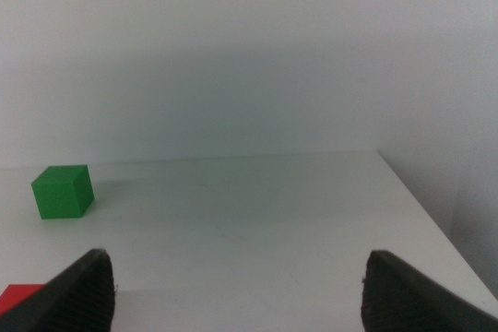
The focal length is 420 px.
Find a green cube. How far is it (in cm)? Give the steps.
Location: (62, 192)
Edge pixels: (33, 193), (92, 190)
Size in pixels = √((92 - 33)² + (193 - 190)²) = 59 px
Actual size ≈ 7.3 cm
Depth = focal length × actual size / size in pixels = 420 × 7.3 / 59 = 52.0 cm
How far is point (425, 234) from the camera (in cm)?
44.0
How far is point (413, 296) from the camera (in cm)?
9.3
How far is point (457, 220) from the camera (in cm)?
69.1
